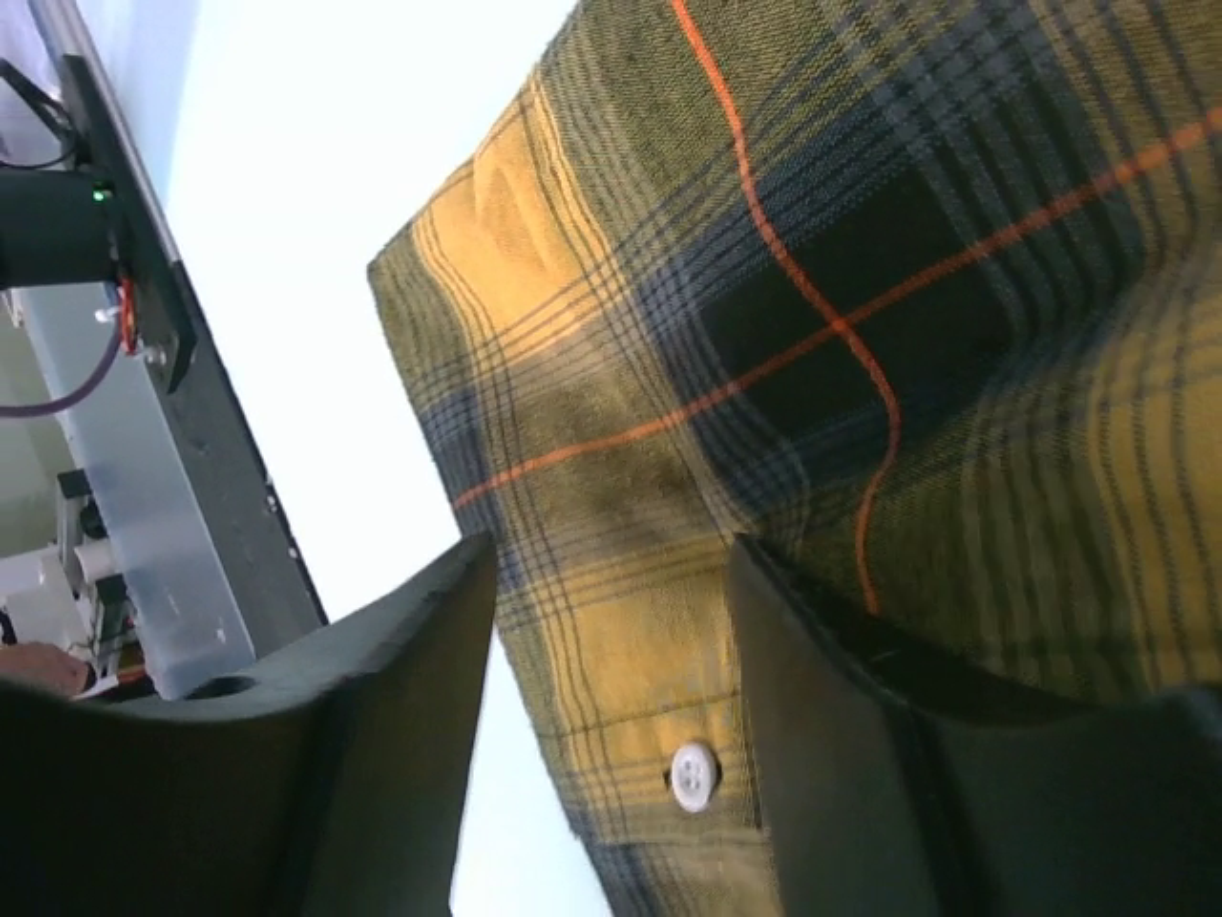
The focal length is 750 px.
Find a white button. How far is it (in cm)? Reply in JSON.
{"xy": [692, 772], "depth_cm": 15.2}
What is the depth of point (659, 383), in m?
0.14
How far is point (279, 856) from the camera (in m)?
0.06
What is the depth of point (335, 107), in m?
0.24
